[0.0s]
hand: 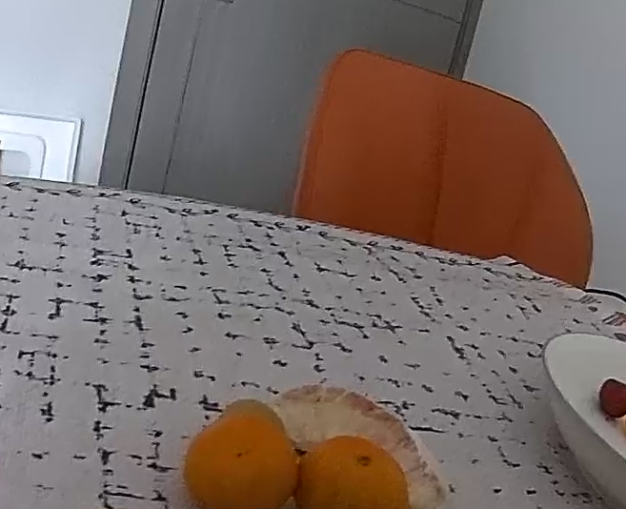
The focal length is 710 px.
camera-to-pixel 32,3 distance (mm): 1523
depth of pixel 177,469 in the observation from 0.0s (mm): 253
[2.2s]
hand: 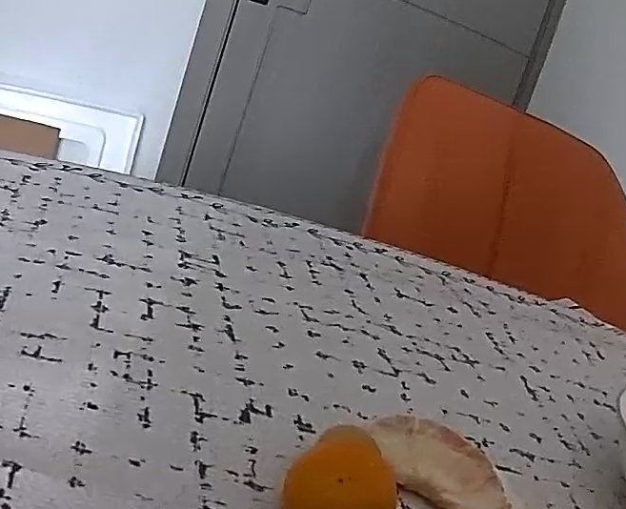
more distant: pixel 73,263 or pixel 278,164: pixel 278,164
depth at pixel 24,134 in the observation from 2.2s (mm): 1599
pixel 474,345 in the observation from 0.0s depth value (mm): 454
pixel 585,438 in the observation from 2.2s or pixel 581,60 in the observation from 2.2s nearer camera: pixel 585,438 in the observation from 2.2s
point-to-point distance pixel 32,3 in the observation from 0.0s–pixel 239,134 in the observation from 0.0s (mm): 607
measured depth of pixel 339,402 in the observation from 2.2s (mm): 322
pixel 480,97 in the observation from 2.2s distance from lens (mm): 917
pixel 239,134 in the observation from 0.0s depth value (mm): 1789
